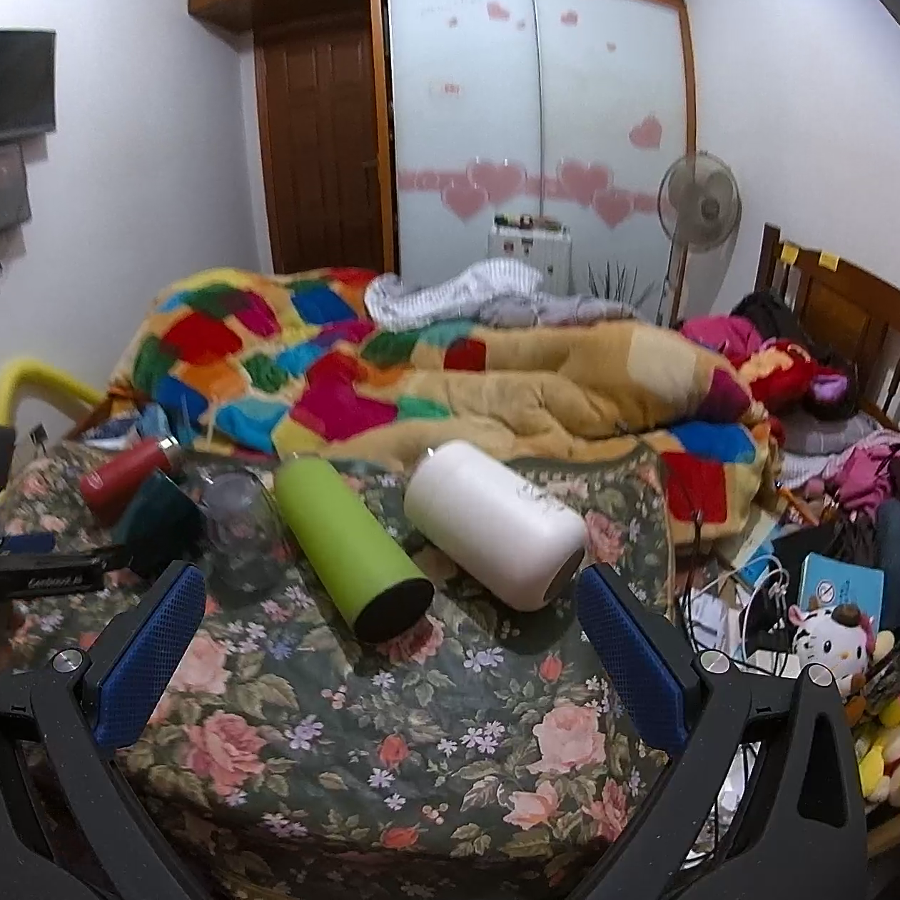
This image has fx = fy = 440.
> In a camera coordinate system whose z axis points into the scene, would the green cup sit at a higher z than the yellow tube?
no
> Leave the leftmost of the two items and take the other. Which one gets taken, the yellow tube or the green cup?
the green cup
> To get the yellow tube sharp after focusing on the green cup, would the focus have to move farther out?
yes
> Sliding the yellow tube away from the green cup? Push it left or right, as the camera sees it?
left
